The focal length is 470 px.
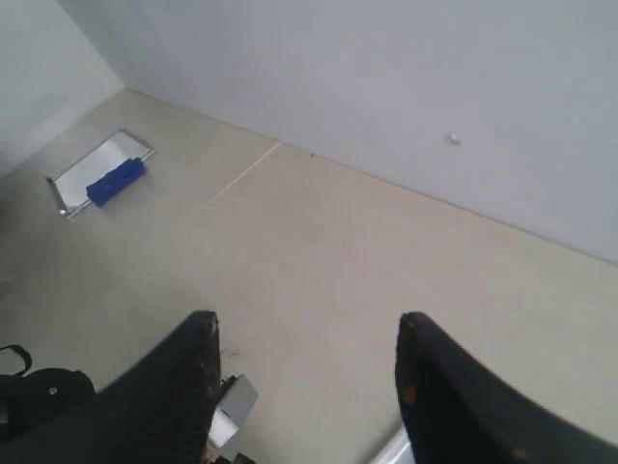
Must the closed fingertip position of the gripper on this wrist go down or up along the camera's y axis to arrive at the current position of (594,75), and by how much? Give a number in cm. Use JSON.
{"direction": "up", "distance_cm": 13.2}

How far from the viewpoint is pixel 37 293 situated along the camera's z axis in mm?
1032

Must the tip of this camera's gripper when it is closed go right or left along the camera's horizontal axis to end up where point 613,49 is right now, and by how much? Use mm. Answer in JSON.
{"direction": "right", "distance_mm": 209}

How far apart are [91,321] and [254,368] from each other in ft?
1.329

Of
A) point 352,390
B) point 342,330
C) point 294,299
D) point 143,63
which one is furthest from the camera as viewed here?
point 143,63

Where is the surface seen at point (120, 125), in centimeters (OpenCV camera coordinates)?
(-65.8, -30.9, 168.3)

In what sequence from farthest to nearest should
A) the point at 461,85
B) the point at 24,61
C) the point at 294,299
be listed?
the point at 24,61, the point at 294,299, the point at 461,85

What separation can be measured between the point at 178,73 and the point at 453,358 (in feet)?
4.242

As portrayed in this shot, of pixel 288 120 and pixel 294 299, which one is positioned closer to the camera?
pixel 294 299

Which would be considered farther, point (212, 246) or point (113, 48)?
point (113, 48)

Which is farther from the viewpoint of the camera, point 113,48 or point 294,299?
point 113,48

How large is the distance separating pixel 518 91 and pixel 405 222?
0.281m

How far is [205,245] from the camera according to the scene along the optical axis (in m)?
0.860

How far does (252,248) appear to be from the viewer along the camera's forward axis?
78.7cm

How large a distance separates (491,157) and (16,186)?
5.693ft

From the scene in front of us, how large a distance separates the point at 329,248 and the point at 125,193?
719 millimetres

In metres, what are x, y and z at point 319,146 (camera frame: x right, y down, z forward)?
(0.021, -0.122, 0.866)

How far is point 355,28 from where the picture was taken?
53.6 centimetres

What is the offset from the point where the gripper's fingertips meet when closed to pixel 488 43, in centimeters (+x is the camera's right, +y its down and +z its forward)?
(15.4, -17.6, 28.7)

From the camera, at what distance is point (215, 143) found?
117.5 cm

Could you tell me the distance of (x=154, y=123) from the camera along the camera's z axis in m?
1.525

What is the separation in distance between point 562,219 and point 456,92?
0.172 metres

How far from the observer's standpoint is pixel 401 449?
44.4 cm

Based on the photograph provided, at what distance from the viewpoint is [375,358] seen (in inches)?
20.93

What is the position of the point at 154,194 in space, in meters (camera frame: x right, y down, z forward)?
(-0.362, -0.043, 1.124)

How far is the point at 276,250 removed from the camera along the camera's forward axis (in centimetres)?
75.3

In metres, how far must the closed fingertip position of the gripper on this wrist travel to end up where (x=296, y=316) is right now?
0.521
